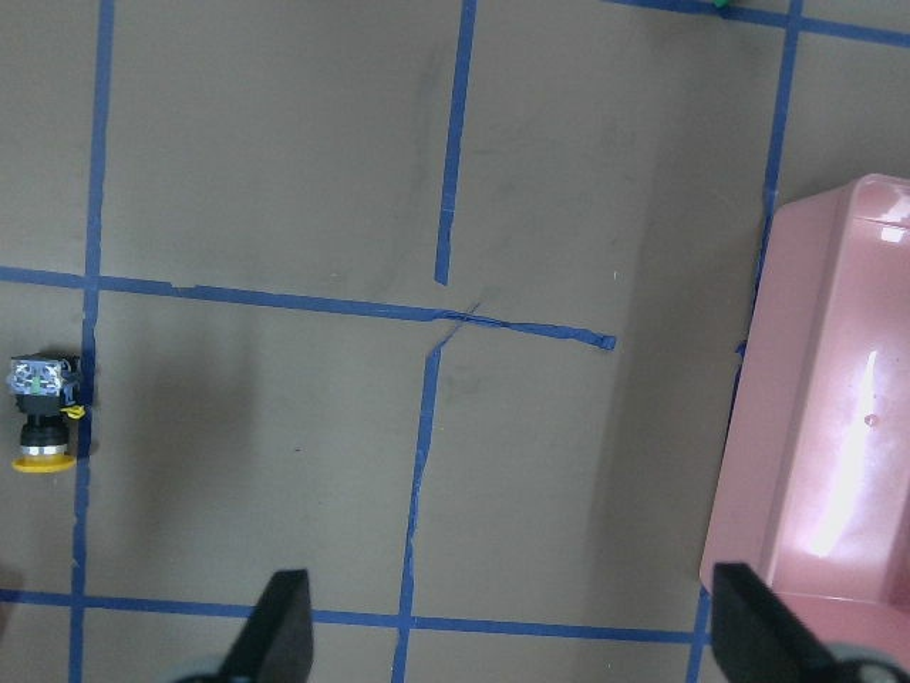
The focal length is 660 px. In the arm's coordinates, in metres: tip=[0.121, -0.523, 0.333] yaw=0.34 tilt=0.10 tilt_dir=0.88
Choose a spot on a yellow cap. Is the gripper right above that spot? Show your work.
Yellow cap: pixel (46, 463)
Where the gripper would land: (442, 398)
Error right in the image ≈ -0.272 m
Error up in the image ≈ -0.033 m
Image right, in the arm's axes = (cos(yaw), sin(yaw)) = (cos(0.34), sin(0.34)) = (0.943, 0.333)
Image up, in the arm's axes = (-sin(yaw), cos(yaw)) = (-0.333, 0.943)
Move = error right · image right + error up · image up = -0.272 · (0.943, 0.333) + (-0.033) · (-0.333, 0.943) = (-0.246, -0.122) m
New position = tip + move = (0.121, -0.523) + (-0.246, -0.122) = (-0.125, -0.645) m
Distance to move = √((-0.246)² + (-0.122)²) = 0.275 m
Lined up (within 0.02 m)? 0.275 ≥ 0.02, so no
